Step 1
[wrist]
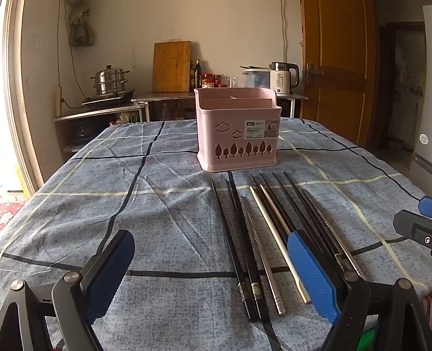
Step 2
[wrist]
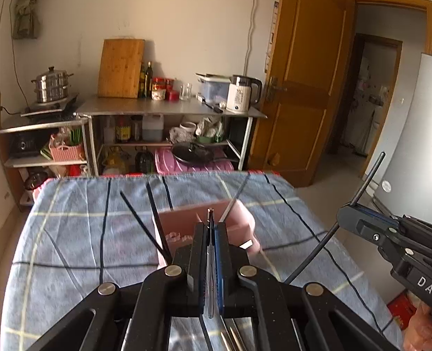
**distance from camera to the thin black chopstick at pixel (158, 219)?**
Approximately 29.7 cm.

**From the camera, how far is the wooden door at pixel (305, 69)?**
Its depth is about 136.1 cm.

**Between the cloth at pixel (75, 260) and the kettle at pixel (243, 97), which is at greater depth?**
The kettle is more distant.

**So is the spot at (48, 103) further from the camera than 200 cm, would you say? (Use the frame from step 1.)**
No

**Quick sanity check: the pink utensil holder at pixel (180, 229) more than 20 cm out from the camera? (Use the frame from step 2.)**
Yes

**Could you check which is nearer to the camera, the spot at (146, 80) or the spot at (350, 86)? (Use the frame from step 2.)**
That's the spot at (146, 80).

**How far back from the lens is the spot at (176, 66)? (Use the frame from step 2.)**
It's about 144.2 cm away.

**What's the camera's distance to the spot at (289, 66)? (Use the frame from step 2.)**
Its depth is about 131.7 cm.

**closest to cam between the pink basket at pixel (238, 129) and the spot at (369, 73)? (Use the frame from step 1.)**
The nearer one is the pink basket at pixel (238, 129).

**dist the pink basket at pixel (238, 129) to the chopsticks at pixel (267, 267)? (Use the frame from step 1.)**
They're about 23.8 cm apart.

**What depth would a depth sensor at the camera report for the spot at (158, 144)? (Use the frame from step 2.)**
It's roughly 153.4 cm from the lens.

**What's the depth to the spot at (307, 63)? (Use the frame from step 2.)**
Its depth is about 133.7 cm.

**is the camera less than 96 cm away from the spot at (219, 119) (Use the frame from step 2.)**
No

